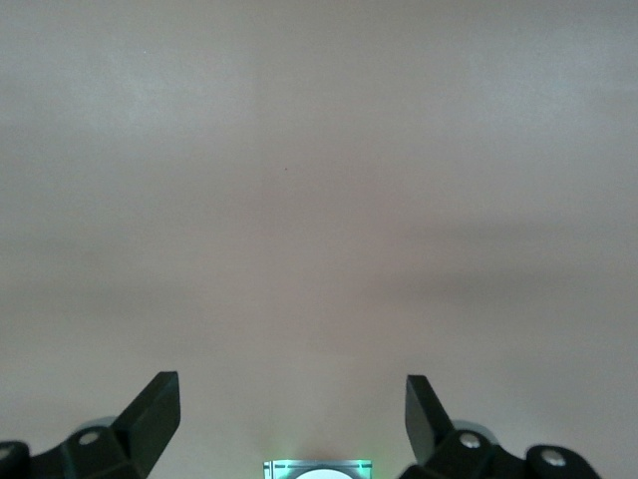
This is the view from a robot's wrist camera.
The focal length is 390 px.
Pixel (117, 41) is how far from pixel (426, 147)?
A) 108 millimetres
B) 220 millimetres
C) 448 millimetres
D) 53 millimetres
C)

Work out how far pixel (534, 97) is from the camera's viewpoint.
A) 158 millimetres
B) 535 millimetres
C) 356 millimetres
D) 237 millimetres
B)

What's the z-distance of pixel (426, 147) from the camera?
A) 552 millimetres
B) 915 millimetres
A)

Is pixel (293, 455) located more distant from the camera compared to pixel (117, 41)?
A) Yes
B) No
A)

